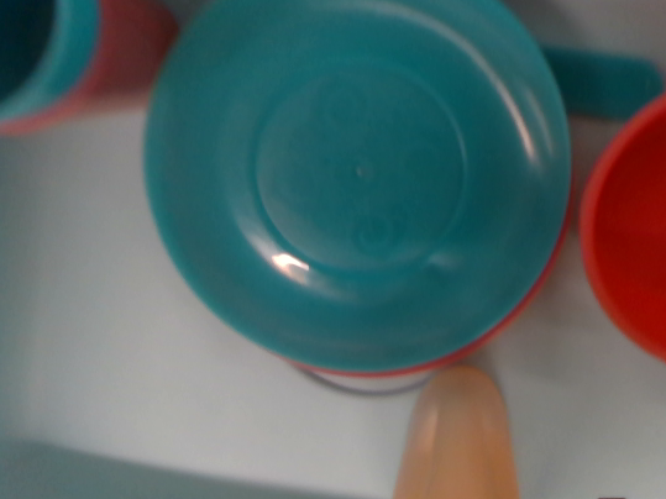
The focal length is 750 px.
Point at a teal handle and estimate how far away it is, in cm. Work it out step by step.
Position in the image: (602, 85)
Opposite edges: (597, 116), (605, 54)
Size in pixels = sqrt((605 - 597)^2 + (116 - 54)^2) = 63 px
Actual size: about 1.6 cm
Distance from the camera = focal length * actual size / size in pixels = 750 * 1.6 / 63 = 19.0 cm
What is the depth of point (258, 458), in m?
0.223
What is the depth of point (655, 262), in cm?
20.2
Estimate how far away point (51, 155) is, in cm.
20.6
